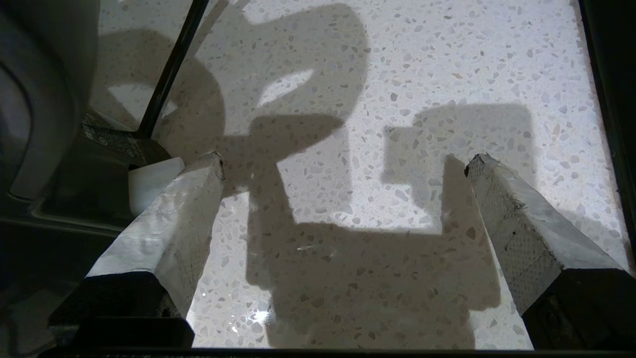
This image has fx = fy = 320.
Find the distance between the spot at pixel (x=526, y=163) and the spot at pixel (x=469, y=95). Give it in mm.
41 mm
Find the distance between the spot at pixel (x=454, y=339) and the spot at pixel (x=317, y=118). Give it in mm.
117 mm
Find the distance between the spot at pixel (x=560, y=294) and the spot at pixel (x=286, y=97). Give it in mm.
144 mm
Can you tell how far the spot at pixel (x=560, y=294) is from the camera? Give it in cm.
7.5 cm
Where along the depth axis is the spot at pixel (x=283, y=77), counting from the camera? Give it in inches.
7.1 in
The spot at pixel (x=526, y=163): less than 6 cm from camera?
No
